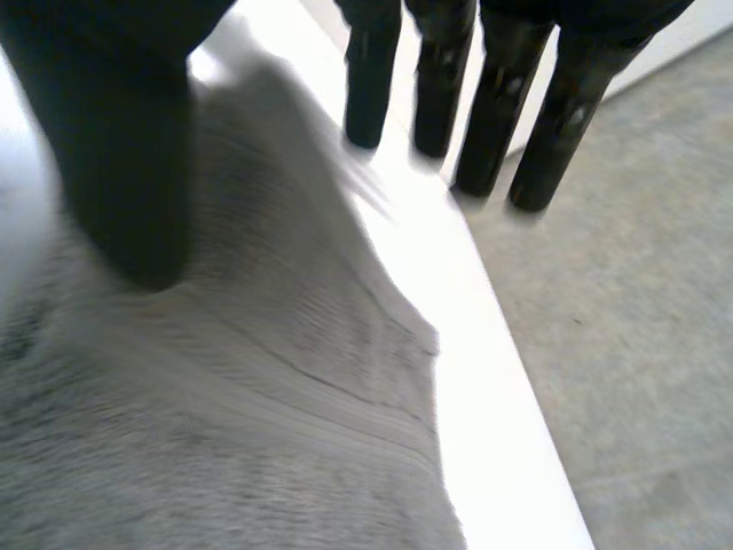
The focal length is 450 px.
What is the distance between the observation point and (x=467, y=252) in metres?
0.748

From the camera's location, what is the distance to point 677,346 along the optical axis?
0.589 metres

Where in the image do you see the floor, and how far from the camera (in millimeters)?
(620, 320), 642 millimeters

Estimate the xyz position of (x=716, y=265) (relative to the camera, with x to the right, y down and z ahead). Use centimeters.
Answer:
(47.7, -0.8, 60.2)

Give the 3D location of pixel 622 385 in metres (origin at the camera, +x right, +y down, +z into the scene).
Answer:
(0.352, 0.155, 0.605)

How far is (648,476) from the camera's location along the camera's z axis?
21.60 inches

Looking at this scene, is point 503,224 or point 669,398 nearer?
point 669,398

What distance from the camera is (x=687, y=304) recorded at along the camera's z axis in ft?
1.975

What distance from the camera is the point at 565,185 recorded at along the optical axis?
2.579 ft

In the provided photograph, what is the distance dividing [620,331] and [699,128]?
34.9cm

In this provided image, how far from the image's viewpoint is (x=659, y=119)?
0.736 metres

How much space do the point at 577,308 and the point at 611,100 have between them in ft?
1.321

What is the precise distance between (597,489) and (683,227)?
0.387 metres

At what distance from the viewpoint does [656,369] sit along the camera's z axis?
591 mm

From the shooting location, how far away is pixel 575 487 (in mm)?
585

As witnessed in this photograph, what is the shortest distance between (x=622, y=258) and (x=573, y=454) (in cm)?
29.6

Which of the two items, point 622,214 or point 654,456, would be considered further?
point 622,214
